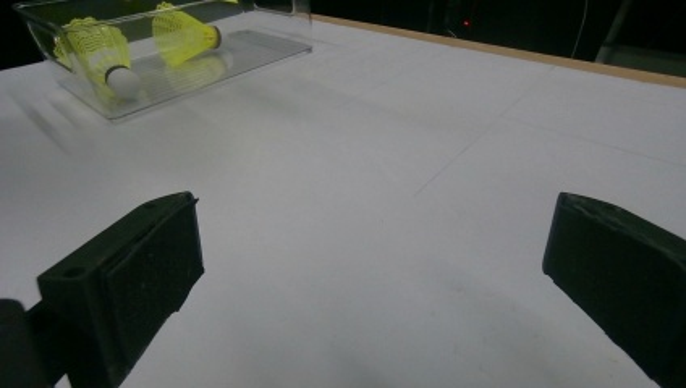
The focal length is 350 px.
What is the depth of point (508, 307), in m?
0.154
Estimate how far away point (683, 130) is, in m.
0.265
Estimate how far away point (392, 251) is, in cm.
18.2
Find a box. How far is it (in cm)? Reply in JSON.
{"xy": [136, 52], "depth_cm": 29.3}
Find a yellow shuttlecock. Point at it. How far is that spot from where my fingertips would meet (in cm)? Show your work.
Where the fingertips would meet: at (370, 214), depth ≈ 11.2 cm
Yellow shuttlecock: at (186, 36), depth ≈ 31.4 cm
Ahead = object depth − fingertip depth = 31.4 − 11.2 = 20.2 cm
Right of the fingertips ≈ -14.9 cm
Down from the fingertips ≈ -14.8 cm
Distance = √(ahead² + right² + down²) = √(20.2² + (-14.9)² + (-14.8)²) = 29.1 cm
